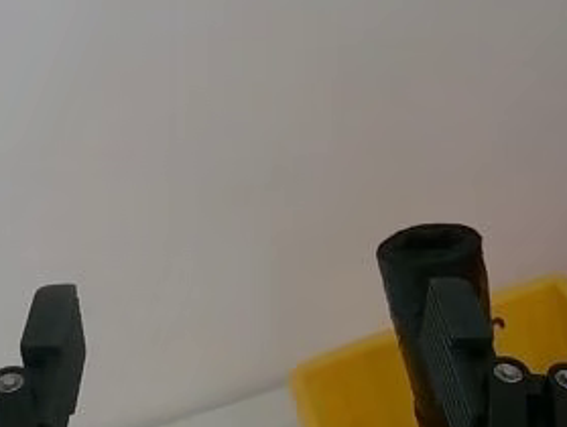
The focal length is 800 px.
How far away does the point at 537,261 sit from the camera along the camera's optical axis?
1.902 ft

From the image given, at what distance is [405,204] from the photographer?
54.6 cm

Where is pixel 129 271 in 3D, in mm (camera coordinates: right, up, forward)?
(-102, -38, 521)

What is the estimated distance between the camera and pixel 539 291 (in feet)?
1.626

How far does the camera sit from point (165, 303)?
535mm

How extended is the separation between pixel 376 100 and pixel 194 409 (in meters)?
0.250

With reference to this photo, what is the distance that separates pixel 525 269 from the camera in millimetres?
579

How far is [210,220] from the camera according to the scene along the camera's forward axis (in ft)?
1.708

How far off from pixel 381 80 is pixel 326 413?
21.3cm

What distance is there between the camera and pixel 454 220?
55.6cm

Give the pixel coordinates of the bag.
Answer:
[427, 271]

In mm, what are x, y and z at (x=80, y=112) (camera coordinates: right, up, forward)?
(-125, 62, 485)

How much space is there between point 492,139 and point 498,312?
120 millimetres

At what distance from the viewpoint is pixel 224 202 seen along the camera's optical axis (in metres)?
0.519

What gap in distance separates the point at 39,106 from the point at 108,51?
0.177 ft
